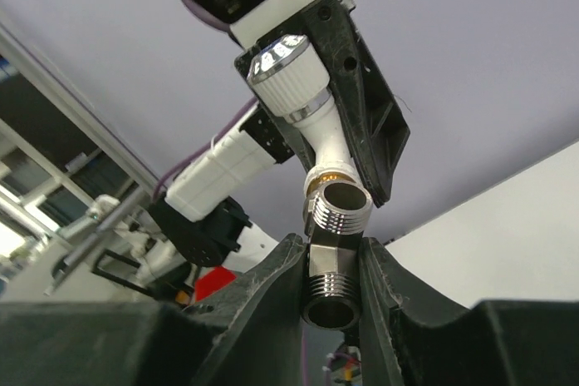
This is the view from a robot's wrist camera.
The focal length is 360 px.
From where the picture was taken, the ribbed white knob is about 0.176 m away.
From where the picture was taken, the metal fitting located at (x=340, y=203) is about 0.131 m away.
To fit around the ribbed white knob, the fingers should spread 0.037 m.
